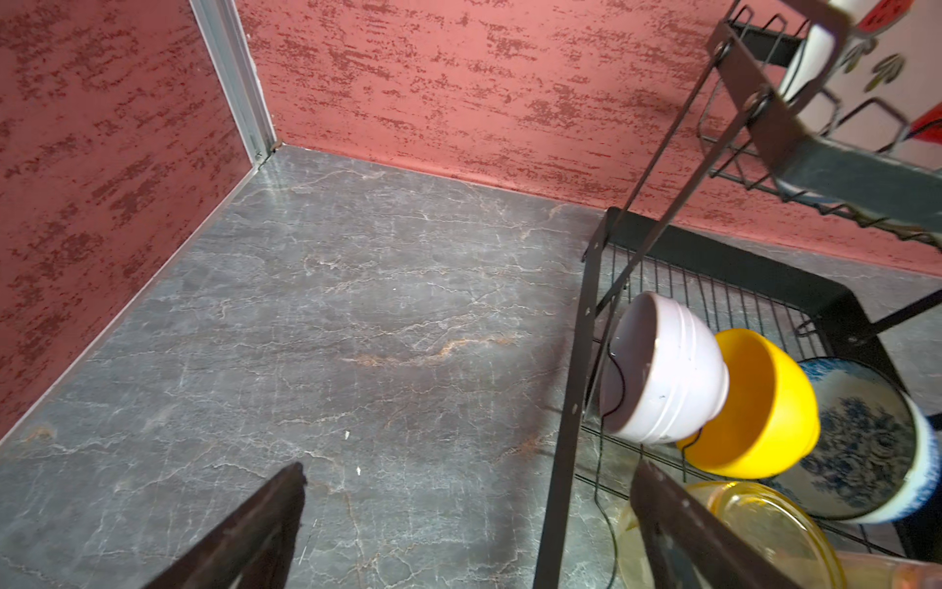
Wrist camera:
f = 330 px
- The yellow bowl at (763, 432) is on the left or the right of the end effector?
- The answer is right.
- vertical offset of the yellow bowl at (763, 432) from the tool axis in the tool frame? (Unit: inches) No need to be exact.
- Go 3 inches down.
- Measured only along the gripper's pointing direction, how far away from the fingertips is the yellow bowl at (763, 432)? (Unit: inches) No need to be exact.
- 4 inches forward.
